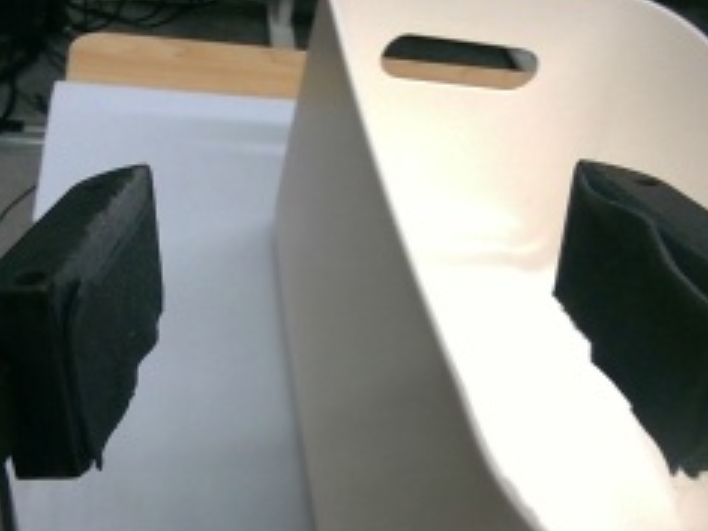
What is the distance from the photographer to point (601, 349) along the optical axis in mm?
99

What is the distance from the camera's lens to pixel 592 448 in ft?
1.01

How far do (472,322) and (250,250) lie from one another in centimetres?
12.2

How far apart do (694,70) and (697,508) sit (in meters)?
0.19

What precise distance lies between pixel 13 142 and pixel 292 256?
3.853 feet

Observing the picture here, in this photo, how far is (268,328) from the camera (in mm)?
311

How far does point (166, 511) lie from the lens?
0.24 meters

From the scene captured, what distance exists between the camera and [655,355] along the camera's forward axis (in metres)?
0.09

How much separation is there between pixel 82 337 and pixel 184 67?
433mm

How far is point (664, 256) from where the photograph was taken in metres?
0.08

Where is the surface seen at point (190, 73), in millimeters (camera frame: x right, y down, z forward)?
(-120, -140, 464)

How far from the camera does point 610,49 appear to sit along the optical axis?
0.33m

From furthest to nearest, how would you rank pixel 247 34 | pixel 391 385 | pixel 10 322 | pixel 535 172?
1. pixel 247 34
2. pixel 535 172
3. pixel 391 385
4. pixel 10 322

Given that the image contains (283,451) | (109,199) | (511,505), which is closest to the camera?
(109,199)

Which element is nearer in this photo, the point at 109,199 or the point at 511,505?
the point at 109,199

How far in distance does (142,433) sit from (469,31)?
0.23 meters

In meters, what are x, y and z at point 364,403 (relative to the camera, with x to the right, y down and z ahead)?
(0.003, 0.040, 0.191)

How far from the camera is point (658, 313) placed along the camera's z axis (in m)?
0.09

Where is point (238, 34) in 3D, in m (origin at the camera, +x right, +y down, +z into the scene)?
(-0.300, -0.599, 1.646)

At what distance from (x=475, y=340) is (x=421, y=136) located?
11.0cm

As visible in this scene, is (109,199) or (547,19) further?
(547,19)

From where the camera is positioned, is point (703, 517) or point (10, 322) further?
point (703, 517)

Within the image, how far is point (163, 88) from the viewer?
44.5cm
